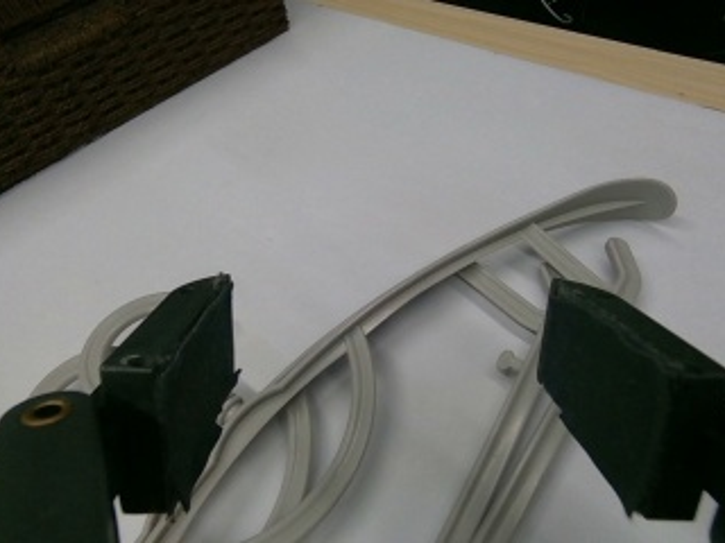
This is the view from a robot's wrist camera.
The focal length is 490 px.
> Determine whether the spot at pixel <483, 290> is located at a distance greater than 50 centimeters from the camera. Answer yes or no.
no
> How far do you reckon the spot at pixel <325, 304> is from the spot at pixel <640, 487>?
18.8 centimeters
> What's the distance from my viewpoint to the spot at pixel <211, 320>?
8.6 centimeters
> Next: the spot at pixel <640, 487> or the spot at pixel <320, 476>, which is closer to the camera?
the spot at pixel <640, 487>
> Please report the distance between the lens and the spot at pixel <325, 304>.
25.2 centimeters
